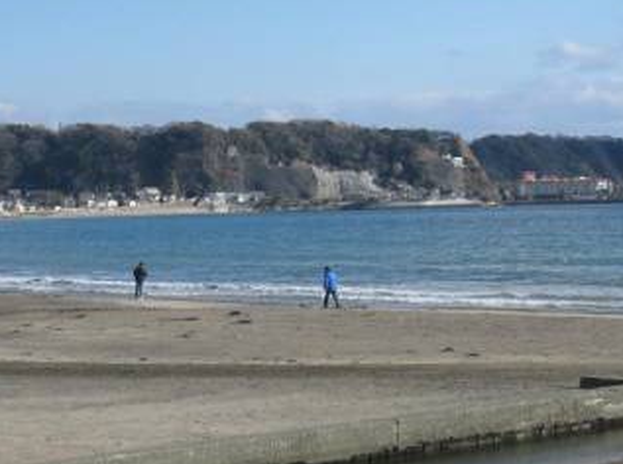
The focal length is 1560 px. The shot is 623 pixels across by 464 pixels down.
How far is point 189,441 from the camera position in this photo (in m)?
19.0

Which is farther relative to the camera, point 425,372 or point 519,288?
point 519,288

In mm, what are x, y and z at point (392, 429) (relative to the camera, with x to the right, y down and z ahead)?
(1040, 2550, 20126)

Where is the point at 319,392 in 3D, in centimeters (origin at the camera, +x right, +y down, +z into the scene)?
(13, 256, 2484)

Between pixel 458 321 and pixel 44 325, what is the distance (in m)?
10.6

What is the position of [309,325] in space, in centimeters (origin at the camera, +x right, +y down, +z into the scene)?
(-5, 235, 3918)

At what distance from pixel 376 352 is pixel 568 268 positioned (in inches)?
1770

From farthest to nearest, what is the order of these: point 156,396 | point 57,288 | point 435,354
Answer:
point 57,288
point 435,354
point 156,396

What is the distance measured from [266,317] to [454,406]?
20.4m

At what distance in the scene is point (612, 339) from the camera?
35291 mm

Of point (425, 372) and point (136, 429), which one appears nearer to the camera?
point (136, 429)

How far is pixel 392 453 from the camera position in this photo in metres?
20.2

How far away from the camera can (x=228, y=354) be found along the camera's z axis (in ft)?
103

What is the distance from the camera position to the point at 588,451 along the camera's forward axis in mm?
21150

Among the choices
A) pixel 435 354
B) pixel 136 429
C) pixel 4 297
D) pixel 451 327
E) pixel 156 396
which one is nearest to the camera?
pixel 136 429

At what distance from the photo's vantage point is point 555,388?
26.0 m

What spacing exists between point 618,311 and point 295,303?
11.2m

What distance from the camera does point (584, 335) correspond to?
36238mm

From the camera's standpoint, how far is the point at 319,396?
2433cm

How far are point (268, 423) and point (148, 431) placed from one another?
1.81m

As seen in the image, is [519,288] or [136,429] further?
[519,288]

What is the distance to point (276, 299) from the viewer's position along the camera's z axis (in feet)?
180

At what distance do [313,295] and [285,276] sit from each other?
19213 mm
